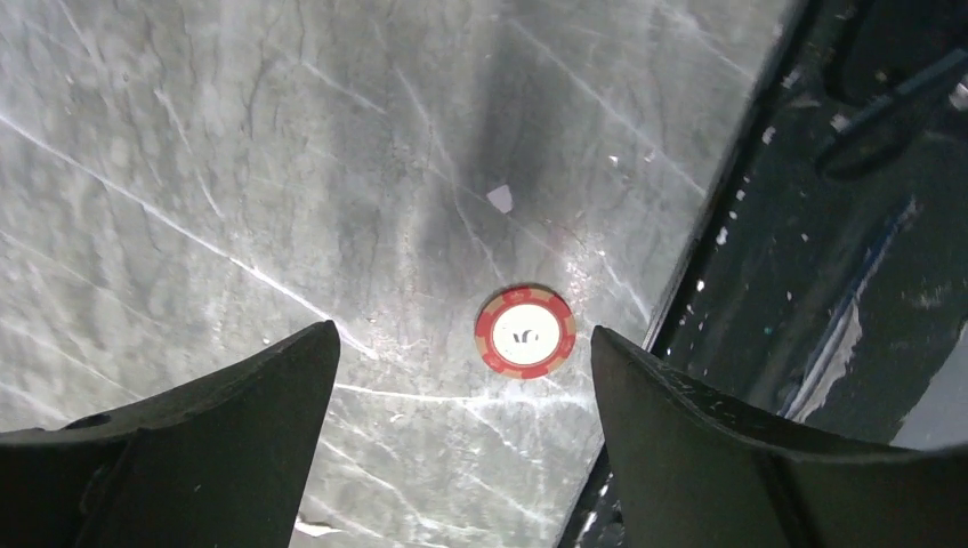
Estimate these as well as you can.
From where the picture was taken, the red poker chip is about eight inches away.
